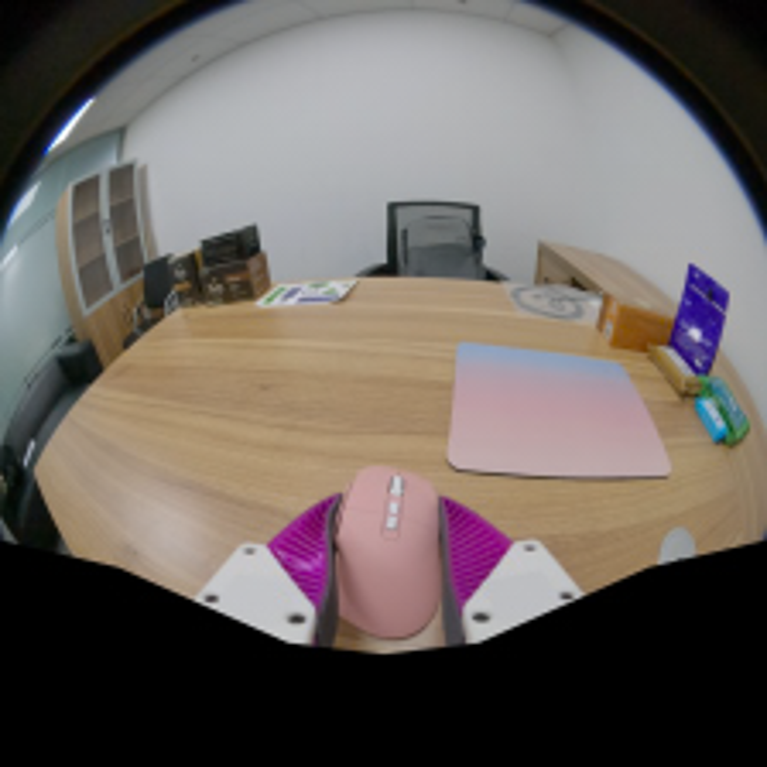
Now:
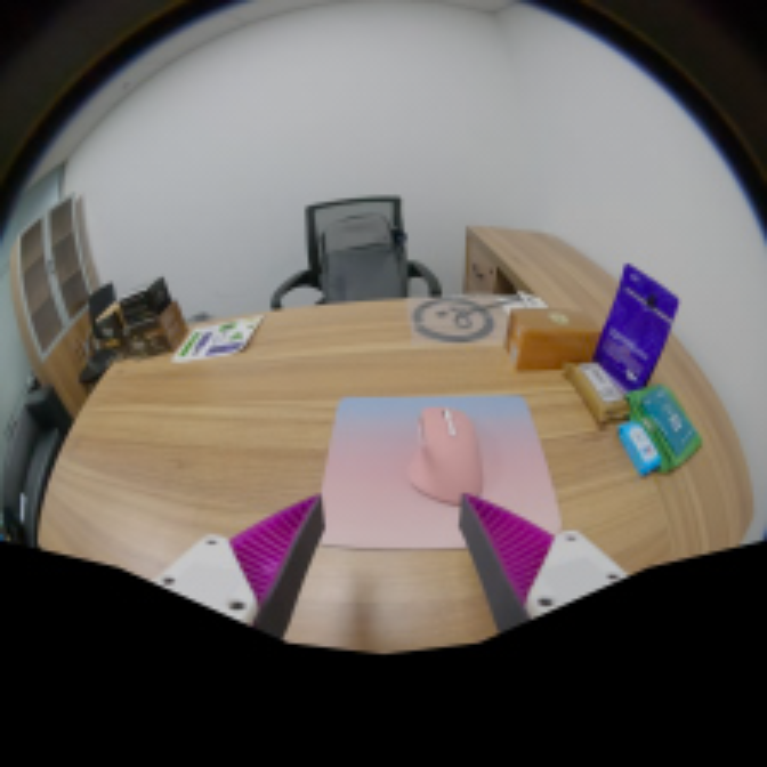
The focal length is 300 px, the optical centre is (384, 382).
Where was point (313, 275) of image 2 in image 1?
[391, 268]
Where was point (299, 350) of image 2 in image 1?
[404, 306]
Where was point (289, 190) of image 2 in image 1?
[368, 187]
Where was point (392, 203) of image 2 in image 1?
[471, 210]
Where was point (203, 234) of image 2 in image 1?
[276, 220]
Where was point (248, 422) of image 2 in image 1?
[355, 354]
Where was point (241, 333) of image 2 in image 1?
[335, 290]
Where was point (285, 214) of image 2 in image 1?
[362, 210]
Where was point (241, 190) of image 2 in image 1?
[319, 181]
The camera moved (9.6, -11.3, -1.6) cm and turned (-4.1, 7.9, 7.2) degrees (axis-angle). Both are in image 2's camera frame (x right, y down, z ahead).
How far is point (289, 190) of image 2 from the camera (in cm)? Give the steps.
In image 1: (368, 187)
Lens distortion: too large to triangulate
Estimated depth ≈ 133.1 cm
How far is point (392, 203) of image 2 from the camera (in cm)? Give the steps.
In image 1: (471, 210)
Lens distortion: too large to triangulate
Estimated depth ≈ 113.3 cm
